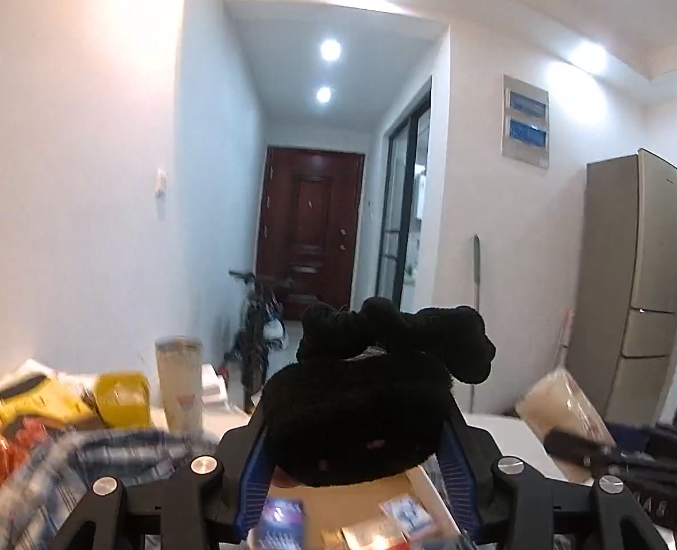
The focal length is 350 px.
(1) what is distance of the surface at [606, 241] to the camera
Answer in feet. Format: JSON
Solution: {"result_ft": 5.0}
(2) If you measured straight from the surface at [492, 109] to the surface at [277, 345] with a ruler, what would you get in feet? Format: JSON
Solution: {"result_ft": 7.6}
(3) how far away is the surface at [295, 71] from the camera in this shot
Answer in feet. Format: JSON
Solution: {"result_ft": 8.5}
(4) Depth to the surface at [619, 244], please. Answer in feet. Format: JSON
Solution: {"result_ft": 4.6}
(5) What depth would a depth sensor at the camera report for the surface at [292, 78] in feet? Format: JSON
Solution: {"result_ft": 8.9}
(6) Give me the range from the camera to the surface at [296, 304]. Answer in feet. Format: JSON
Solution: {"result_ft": 14.2}
